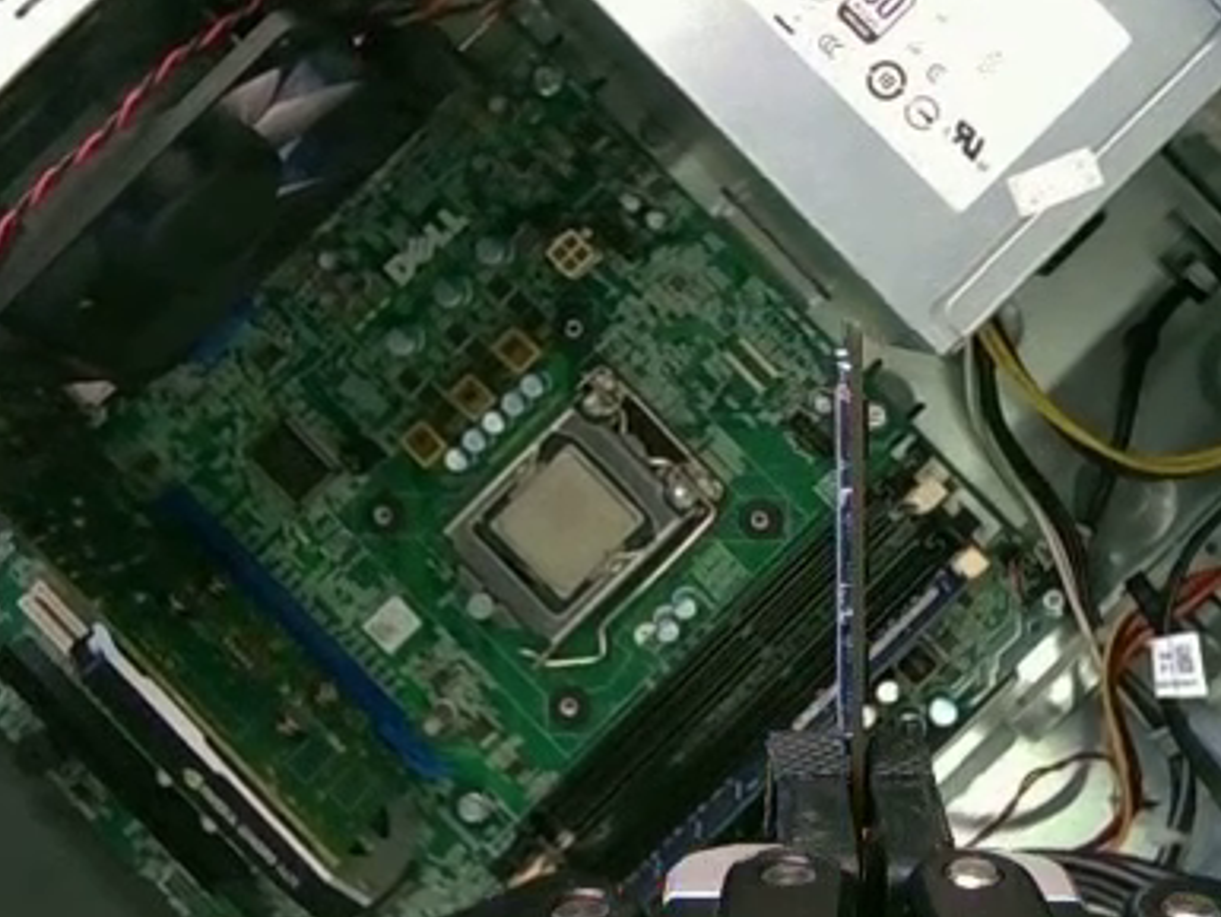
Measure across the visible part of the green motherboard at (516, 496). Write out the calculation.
Actual size: about 24.8 cm
Endpoints: (50, 780), (807, 320)
Size in pixels = sqrt((807 - 50)^2 + (780 - 320)^2) = 886 px
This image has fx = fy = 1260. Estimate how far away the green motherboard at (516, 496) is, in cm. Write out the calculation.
Depth = focal length * actual size / size in pixels = 1260 * 24.8 / 886 = 35.3 cm
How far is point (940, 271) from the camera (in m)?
0.214
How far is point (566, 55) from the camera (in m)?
0.360
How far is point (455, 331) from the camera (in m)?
0.353
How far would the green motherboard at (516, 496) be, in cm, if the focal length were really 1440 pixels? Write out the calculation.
Depth = focal length * actual size / size in pixels = 1440 * 24.8 / 886 = 40.3 cm
